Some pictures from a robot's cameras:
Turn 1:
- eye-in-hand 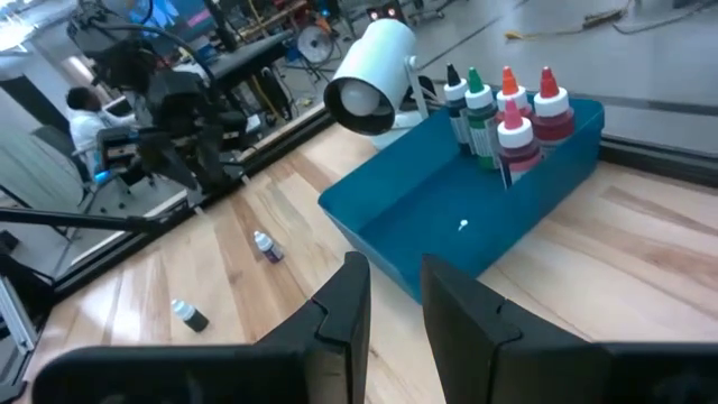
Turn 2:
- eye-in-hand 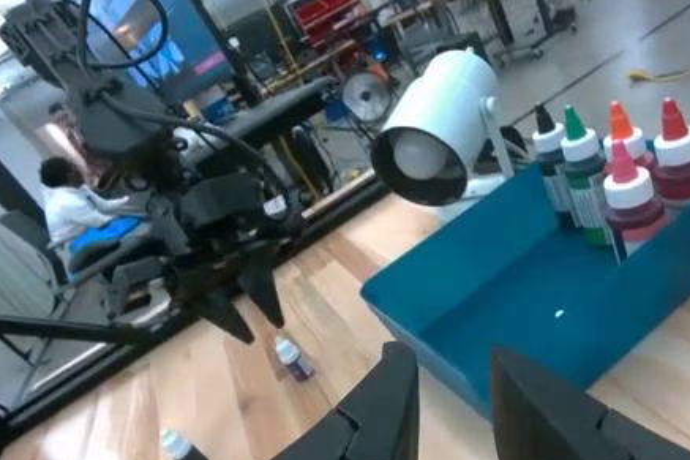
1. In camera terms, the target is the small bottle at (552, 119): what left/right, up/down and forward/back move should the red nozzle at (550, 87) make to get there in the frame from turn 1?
Right: 0.006m; down: 0.026m; forward: 0.008m
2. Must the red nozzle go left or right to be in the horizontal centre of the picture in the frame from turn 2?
Left
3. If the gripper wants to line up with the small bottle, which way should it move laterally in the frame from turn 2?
Right
